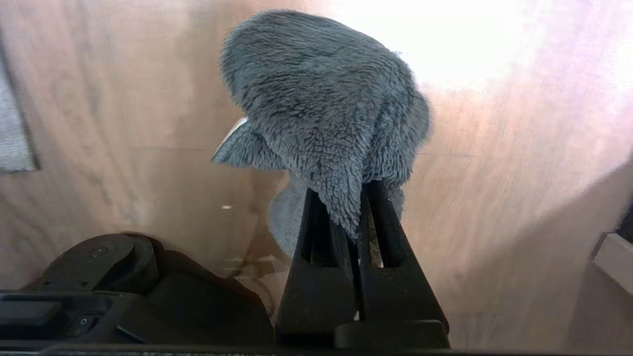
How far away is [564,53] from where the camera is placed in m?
0.41

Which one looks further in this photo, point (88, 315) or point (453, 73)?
point (453, 73)

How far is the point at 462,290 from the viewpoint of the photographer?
1.857ft

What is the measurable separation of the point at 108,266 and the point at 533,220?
64.0 cm

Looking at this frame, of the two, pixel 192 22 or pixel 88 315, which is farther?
pixel 192 22

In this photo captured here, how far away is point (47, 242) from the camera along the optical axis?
535 millimetres

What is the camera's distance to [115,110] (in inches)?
17.60

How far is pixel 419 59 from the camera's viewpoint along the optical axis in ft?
1.37

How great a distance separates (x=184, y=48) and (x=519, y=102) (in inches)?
17.99

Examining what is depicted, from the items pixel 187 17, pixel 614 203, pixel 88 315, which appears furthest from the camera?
pixel 614 203

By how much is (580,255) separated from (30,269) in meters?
0.94

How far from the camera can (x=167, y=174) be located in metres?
0.48

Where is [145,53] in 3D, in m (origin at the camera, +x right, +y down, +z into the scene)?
(-0.225, -0.161, 0.417)

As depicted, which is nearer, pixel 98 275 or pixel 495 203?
pixel 98 275

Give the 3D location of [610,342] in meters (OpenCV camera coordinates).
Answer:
(0.557, 0.319, 0.595)

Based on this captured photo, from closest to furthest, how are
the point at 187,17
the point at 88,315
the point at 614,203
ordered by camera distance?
the point at 88,315 < the point at 187,17 < the point at 614,203

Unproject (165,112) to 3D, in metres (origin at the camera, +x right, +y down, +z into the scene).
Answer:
(-0.212, -0.089, 0.448)

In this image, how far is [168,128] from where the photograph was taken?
1.496 ft

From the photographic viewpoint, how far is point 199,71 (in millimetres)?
426

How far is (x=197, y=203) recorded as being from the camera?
50.4 centimetres

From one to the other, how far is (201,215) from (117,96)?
208mm

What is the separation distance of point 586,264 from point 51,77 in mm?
867

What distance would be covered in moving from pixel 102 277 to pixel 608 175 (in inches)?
28.84
